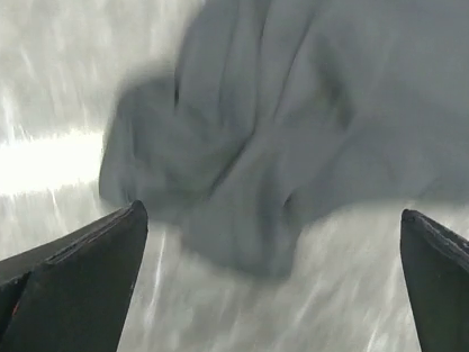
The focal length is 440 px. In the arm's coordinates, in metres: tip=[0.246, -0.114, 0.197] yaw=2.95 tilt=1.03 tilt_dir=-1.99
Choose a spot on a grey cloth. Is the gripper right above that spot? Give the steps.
Grey cloth: at (362, 63)
Where the gripper would land: (194, 213)
Offset right in the image ≈ 0.144 m
Offset up in the image ≈ 0.135 m
Image right, in the arm's axes = (cos(yaw), sin(yaw)) = (cos(2.95), sin(2.95)) = (-0.982, 0.190)
Image up, in the arm's axes = (-sin(yaw), cos(yaw)) = (-0.190, -0.982)
Move = offset right × image right + offset up × image up = 0.144 × (-0.982, 0.190) + 0.135 × (-0.190, -0.982) = (-0.167, -0.105) m
Target = tip + move = (0.246, -0.114) + (-0.167, -0.105) = (0.079, -0.219) m
Distance to move = √((-0.167)² + (-0.105)²) = 0.197 m
Lined up (within 0.02 m)? 0.197 ≥ 0.02, so no
